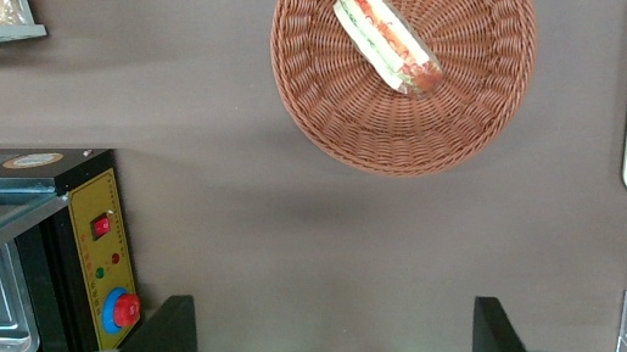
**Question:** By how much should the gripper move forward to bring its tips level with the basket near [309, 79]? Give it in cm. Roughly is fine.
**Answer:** In the pointing direction, the distance still to close between the jaws and the basket near [309, 79] is 42 centimeters.

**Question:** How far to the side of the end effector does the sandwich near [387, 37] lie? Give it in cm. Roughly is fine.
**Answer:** Compared with the fingertips, the sandwich near [387, 37] sits off to the side by 3 centimeters to the right.

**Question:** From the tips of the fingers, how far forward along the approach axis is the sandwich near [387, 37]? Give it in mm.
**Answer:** In the gripper's forward direction, the gap from the tips to the sandwich near [387, 37] measures 336 millimeters.

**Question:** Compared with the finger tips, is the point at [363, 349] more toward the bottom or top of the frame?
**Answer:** The point at [363, 349] is closer to the bottom edge than the finger tips.

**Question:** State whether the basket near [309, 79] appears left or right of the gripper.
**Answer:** With the gripper as reference, the basket near [309, 79] sits to the left.

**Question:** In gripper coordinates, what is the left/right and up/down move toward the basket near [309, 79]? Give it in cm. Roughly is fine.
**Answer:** To line the gripper up with the basket near [309, 79] in its own frame, it should move 6 centimeters to the left and 7 centimeters up.

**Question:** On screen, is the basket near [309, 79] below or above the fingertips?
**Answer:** In the photo, the basket near [309, 79] is above the fingertips.

